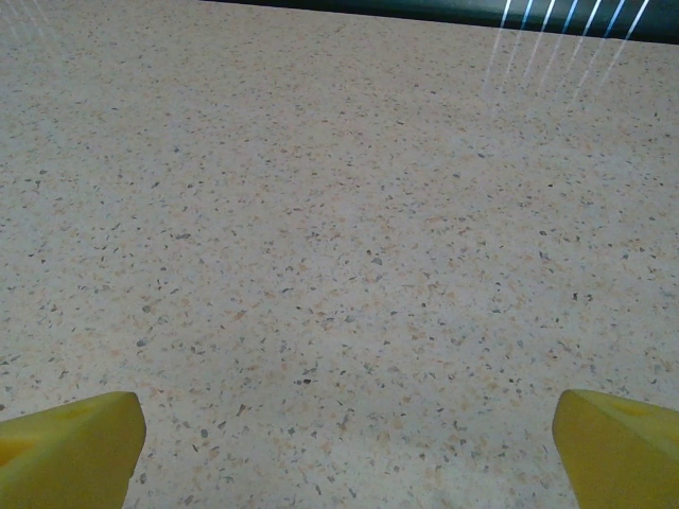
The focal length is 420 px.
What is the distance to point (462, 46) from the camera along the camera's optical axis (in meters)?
0.34

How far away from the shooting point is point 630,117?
283 millimetres

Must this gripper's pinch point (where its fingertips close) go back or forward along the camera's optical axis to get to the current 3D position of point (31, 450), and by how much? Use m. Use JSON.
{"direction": "back", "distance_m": 0.026}

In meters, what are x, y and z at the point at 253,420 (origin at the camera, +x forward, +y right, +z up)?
(0.160, -0.034, -0.062)

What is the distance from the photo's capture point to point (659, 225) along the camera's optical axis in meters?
0.22

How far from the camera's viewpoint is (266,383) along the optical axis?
0.17 metres

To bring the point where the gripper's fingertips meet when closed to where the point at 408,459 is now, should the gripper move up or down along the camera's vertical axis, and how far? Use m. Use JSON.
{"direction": "down", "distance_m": 0.039}

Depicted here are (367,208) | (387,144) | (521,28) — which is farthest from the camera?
(521,28)

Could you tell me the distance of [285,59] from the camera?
1.077 feet

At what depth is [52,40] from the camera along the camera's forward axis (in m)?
0.35

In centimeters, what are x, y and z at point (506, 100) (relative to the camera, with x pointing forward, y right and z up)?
(29.5, 11.8, 11.3)

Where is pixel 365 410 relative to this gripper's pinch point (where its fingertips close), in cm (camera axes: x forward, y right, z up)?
(6.9, 0.8, -2.5)

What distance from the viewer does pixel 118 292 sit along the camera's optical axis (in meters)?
0.20

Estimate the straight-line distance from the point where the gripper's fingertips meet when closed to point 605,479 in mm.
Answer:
51

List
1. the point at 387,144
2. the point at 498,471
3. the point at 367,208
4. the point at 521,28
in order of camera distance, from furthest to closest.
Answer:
the point at 521,28 > the point at 387,144 > the point at 367,208 > the point at 498,471

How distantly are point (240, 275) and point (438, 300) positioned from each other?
0.312 ft

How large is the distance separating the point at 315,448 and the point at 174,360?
0.07m

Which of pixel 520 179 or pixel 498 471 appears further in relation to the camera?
pixel 520 179

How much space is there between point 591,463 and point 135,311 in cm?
18.0

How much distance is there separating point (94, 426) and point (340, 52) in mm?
329

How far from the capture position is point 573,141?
26.6 centimetres

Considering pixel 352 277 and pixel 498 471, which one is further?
pixel 352 277

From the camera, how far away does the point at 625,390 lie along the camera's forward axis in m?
0.17

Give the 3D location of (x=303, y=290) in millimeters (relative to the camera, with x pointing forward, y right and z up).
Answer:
(196, -17, -15)

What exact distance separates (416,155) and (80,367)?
0.684 ft

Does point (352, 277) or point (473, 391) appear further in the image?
point (352, 277)

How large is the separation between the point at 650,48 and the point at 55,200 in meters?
0.46
